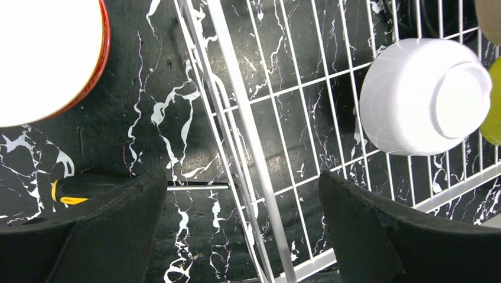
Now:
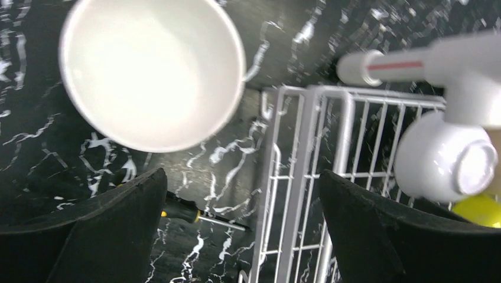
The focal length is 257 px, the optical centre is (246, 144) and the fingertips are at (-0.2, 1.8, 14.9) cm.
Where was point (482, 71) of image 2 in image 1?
out of view
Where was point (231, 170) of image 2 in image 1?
[182, 125]
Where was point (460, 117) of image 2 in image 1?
out of view
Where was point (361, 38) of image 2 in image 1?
out of view
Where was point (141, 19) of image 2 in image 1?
out of view
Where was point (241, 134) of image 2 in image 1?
[177, 80]
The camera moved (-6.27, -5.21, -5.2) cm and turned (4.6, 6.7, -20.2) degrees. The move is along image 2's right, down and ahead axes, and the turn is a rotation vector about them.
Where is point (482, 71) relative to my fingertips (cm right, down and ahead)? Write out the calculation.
In image 1: out of view, so can't triangulate
Depth by eye ≈ 15.5 cm
Right of the camera ≈ 14.5 cm
Down from the camera ≈ -4.5 cm
From the fingertips = (right, down, depth) - fingertips = (14.5, -4.5, 15.5) - (-0.2, 1.8, 14.9) = (14.7, -6.3, 0.6) cm
Between the fingers? no
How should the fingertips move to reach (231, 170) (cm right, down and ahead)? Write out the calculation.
In image 1: (182, 125)
Lens distortion: small
Corrected for the turn = (182, 125) rotated by (-4.6, -6.7, 20.2) degrees = (157, 118)
Disparity in x = 157 - 231 = -74 px
Pixels from centre = 157 - 246 = -89 px
Depth = (focal length * move right - pixels from centre * move ahead) / disparity = (257 * (-6.27) - (-89) * (-5.2)) / (-74) = (-1611.39 - 462.8) / (-74) = -2074.19 / (-74) = 28.0 cm
Right of the camera = (x - centre x) * depth / focal length = (231 - 246) * 28.0 / 257 = -1.6 cm
Down from the camera = (y - centre y) * depth / focal length = (170 - 144) * 28.0 / 257 = 2.8 cm
From the fingertips = (right, down, depth) - fingertips = (-1.6, 2.8, 28.0) - (-0.2, 1.8, 14.9) = (-1.4, 1.0, 13.1) cm
Between the fingers? no
